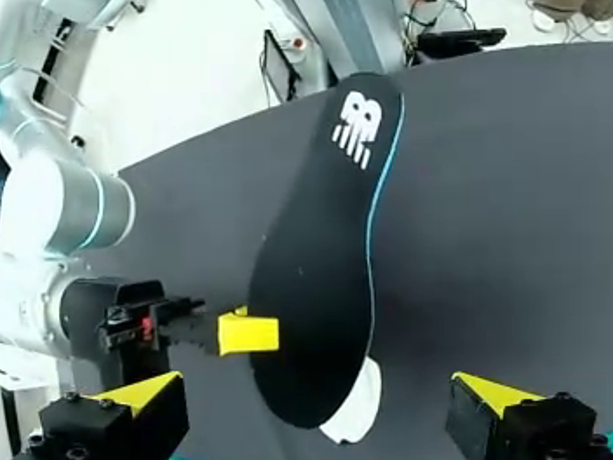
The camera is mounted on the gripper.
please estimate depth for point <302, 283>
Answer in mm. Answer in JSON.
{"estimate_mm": 241}

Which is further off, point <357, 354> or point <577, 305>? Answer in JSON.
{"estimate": "point <577, 305>"}

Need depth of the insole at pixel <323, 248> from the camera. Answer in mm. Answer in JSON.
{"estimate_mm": 240}

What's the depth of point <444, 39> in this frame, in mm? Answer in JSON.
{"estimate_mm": 896}

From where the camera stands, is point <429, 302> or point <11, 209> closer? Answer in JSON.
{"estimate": "point <11, 209>"}

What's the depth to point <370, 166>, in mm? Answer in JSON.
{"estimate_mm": 245}

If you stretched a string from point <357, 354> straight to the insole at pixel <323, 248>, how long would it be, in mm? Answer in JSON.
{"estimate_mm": 73}

